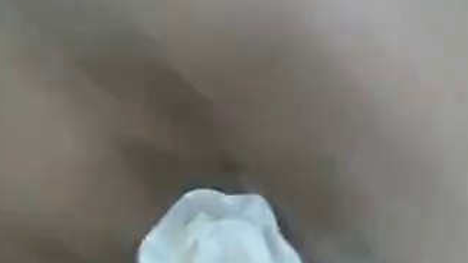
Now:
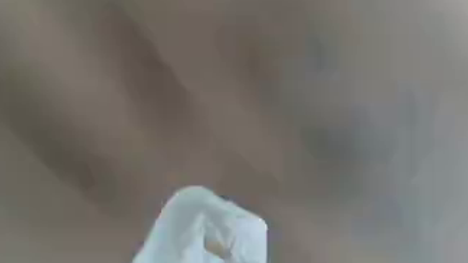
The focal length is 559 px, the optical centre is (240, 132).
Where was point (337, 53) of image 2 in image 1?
[289, 218]
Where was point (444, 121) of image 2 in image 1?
[391, 261]
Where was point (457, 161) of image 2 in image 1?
out of view
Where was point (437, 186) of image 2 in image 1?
out of view
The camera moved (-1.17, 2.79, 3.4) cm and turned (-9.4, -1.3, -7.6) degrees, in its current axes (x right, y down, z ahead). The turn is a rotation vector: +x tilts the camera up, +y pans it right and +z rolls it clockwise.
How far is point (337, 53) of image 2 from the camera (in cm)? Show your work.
Same point in image 1: (289, 218)
Lens distortion: small
With the camera's turn undone = (289, 218) rotated by (9.4, 1.3, 7.6) degrees = (295, 132)
Parallax in y = 132 - 53 = 79 px
Pixels from centre = 132 - 132 = 0 px
Depth = (focal length * move down - pixels from centre * move ahead) / parallax = (559 * 2.79 - 0 * 3.4) / 79 = (1559.61 - 0) / 79 = 1559.61 / 79 = 19.7 cm
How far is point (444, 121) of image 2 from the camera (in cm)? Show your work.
Same point in image 1: (391, 261)
Lens distortion: small
With the camera's turn undone = (391, 261) rotated by (9.4, 1.3, 7.6) degrees = (388, 187)
Parallax in y = 187 - 121 = 66 px
Pixels from centre = 187 - 132 = 55 px
Depth = (focal length * move down - pixels from centre * move ahead) / parallax = (559 * 2.79 - 55 * 3.4) / 66 = (1559.61 - 187) / 66 = 1372.61 / 66 = 20.8 cm
